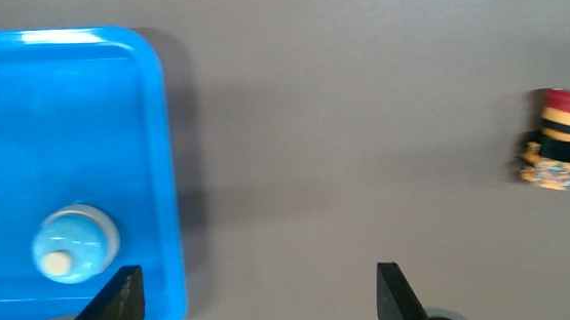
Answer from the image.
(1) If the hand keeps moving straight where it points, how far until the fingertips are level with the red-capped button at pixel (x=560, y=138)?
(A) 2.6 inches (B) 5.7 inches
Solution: (B) 5.7 inches
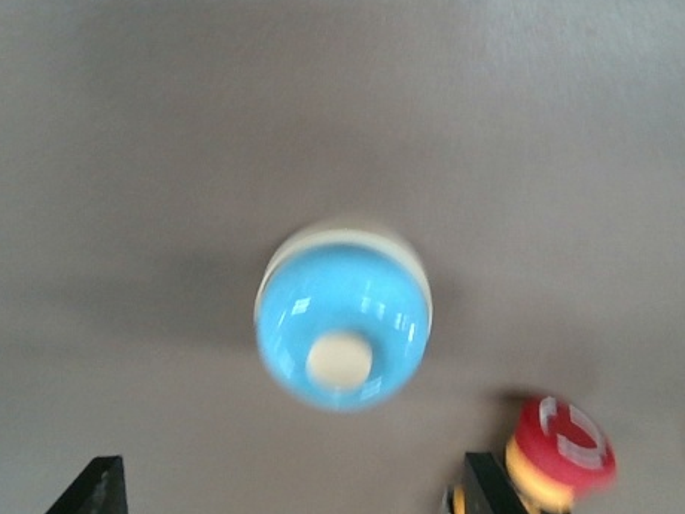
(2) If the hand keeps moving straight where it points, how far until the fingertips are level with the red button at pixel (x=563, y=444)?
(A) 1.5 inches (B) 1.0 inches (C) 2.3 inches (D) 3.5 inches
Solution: (A) 1.5 inches
